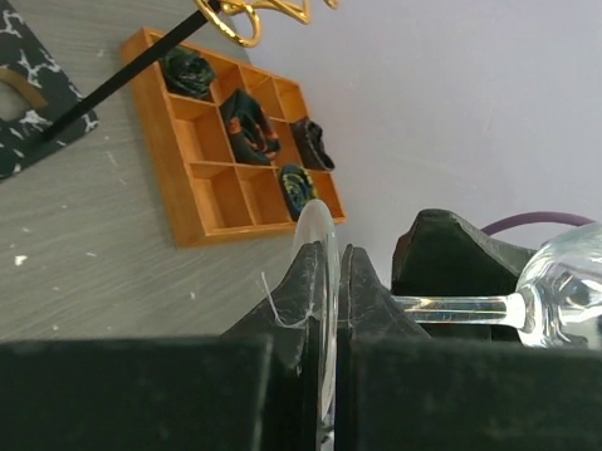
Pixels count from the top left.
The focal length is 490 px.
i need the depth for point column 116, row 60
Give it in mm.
about 587 mm
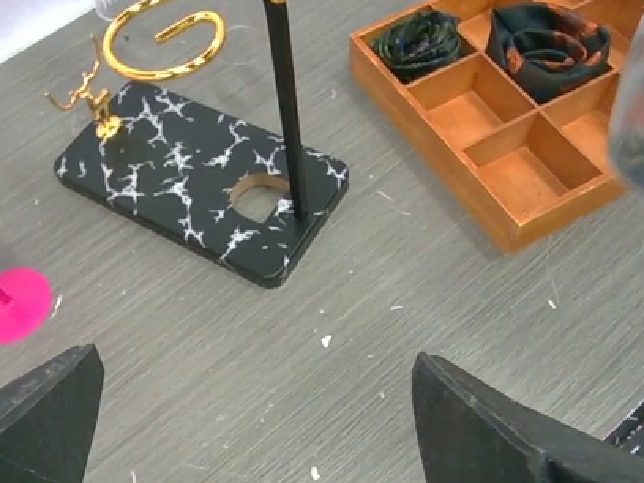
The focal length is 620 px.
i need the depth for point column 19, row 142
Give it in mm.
about 631 mm
